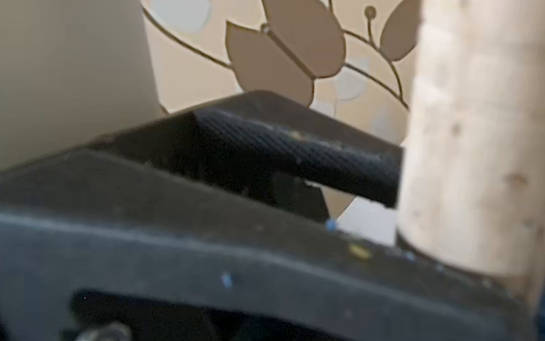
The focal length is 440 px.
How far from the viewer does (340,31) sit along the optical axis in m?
0.632

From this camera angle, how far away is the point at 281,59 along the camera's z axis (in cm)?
63.7

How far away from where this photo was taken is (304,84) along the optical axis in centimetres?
65.0

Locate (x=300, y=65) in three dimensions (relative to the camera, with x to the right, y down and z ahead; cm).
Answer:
(4.4, -13.6, 64.2)

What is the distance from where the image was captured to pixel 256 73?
0.641 m

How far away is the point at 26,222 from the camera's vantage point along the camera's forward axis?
81 mm

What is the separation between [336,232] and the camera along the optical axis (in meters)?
0.064

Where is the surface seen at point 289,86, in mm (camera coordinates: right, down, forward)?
(29, -110, 650)

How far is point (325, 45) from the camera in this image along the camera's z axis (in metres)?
0.637

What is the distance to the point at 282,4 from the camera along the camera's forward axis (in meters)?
0.616

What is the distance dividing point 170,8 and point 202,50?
53 mm

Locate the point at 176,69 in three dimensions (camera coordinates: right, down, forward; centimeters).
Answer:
(-11.1, -11.8, 63.1)

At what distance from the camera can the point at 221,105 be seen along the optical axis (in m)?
0.122
